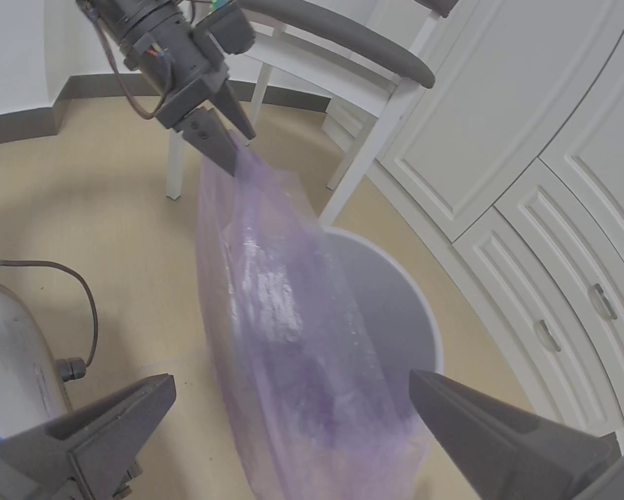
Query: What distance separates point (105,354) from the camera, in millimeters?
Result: Roughly 293 mm from the viewpoint.
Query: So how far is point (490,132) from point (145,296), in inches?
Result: Roughly 36.3 in.
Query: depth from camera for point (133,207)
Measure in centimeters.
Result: It's about 47.3 cm away.
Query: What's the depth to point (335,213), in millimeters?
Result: It's 451 mm away.
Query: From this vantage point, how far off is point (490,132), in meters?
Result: 0.609 m from the camera.
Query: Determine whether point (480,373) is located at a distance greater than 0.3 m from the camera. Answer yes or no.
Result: yes
